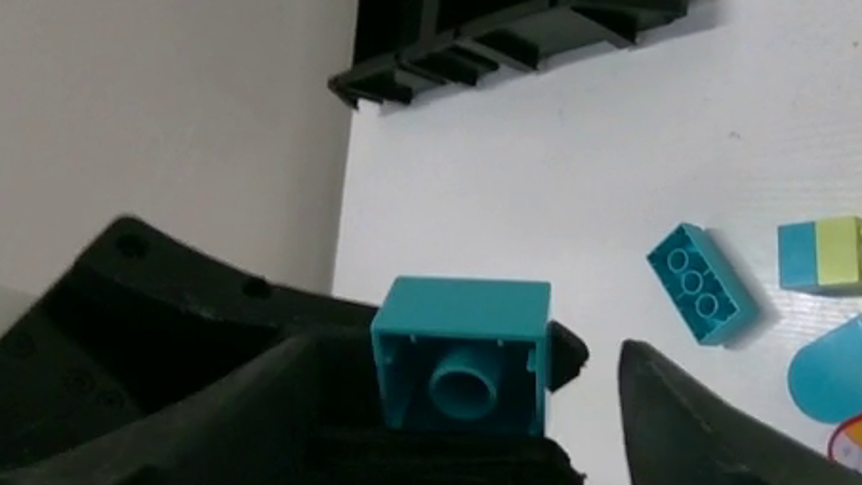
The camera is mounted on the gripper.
Operator: Which way would a fan aimed from the small teal-blue lego seen at 460,344 at the lime-green brick seen at 853,245 push the air, left or right as seen by the camera?
Robot: right
Operator: Would choosing the small teal-blue lego seen at 460,344 be an error if the request was for whichever of the small teal-blue lego seen at 460,344 and the lime-green brick seen at 853,245 is further right in the image?
Robot: yes
Operator: If a cord tied at the lens exactly reached the small teal-blue lego seen at 460,344, would it be too short for the lime-green brick seen at 853,245?
Robot: yes
Operator: A rangefinder aimed at the lime-green brick seen at 853,245 accidentally measured the small teal-blue lego seen at 460,344 instead. Is the resulting reading for the lime-green brick seen at 853,245 too high or too low?
Robot: too low
